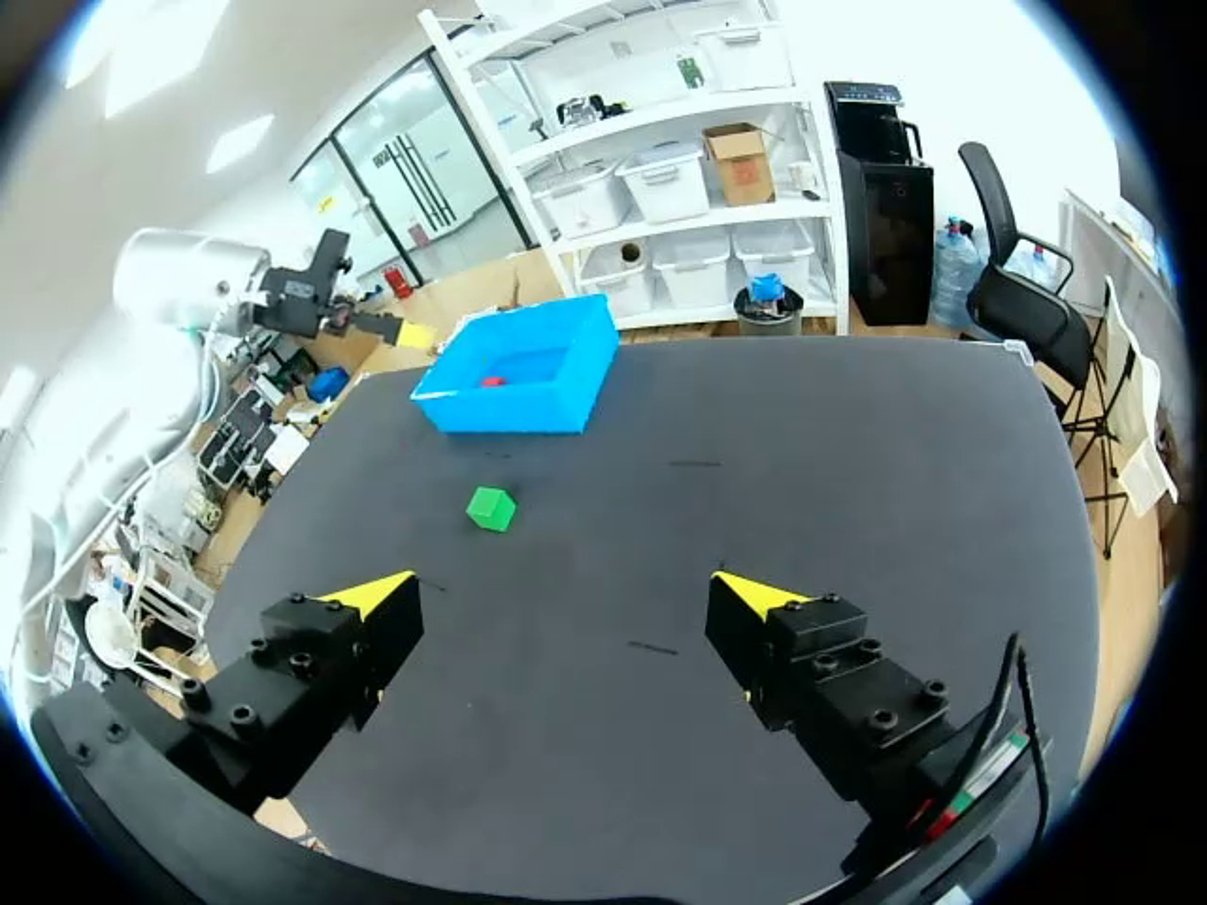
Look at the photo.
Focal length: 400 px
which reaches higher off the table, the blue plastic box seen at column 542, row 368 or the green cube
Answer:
blue plastic box
